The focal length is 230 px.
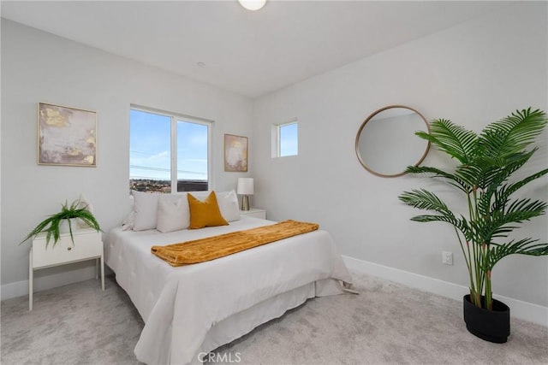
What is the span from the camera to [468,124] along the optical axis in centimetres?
223

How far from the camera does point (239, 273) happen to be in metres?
1.62

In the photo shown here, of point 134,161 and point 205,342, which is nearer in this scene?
point 205,342

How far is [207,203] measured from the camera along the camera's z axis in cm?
280

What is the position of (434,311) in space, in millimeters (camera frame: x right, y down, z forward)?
(1410, 1135, 2053)

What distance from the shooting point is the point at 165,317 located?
135 cm

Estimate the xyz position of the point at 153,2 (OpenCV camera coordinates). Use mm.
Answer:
(-1033, -1552, 2008)

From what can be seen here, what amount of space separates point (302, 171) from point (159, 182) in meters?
2.11

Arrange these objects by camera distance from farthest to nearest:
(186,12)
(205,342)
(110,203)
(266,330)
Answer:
(110,203), (186,12), (266,330), (205,342)

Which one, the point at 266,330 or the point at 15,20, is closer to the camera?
the point at 266,330

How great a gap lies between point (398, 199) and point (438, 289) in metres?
0.97

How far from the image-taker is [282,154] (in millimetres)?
4098

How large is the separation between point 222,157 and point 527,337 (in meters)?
3.87

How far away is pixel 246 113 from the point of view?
14.2 feet

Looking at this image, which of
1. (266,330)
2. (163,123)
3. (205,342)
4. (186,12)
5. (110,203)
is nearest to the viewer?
(205,342)

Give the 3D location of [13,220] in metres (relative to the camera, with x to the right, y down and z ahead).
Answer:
(-2.53, 0.37, 2.27)

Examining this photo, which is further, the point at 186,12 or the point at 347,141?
the point at 347,141

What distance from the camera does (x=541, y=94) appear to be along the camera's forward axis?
1911 mm

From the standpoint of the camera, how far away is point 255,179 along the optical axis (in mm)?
4359

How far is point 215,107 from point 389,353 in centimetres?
373

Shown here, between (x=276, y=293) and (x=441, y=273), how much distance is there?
1.76 metres

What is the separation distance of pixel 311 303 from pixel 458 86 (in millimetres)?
2528

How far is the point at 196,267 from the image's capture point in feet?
4.83
